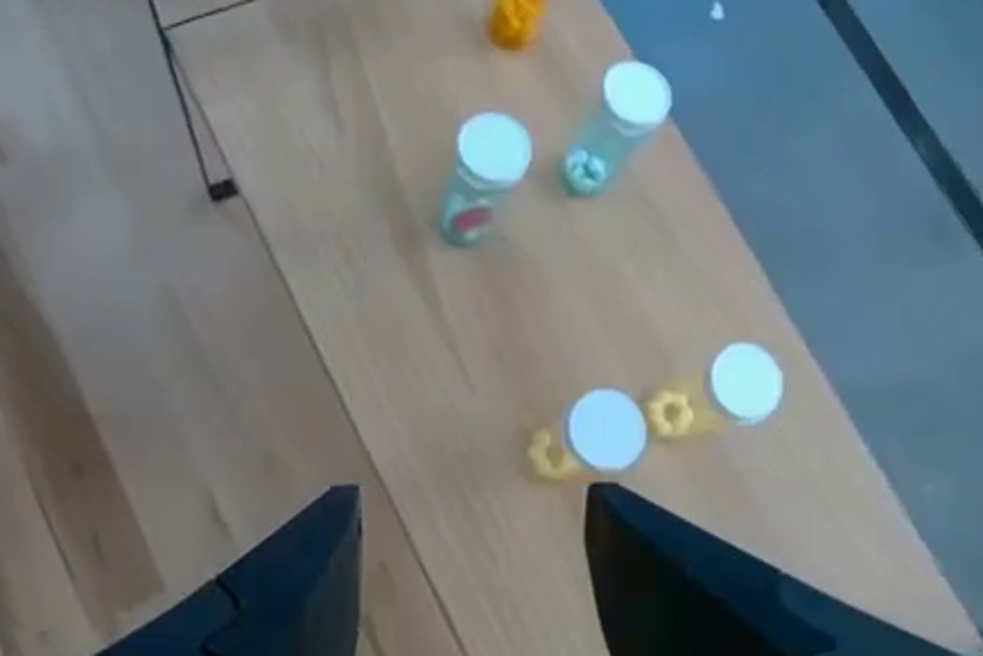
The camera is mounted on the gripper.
front-most of the cap at (606, 417), the orange bottle: The cap.
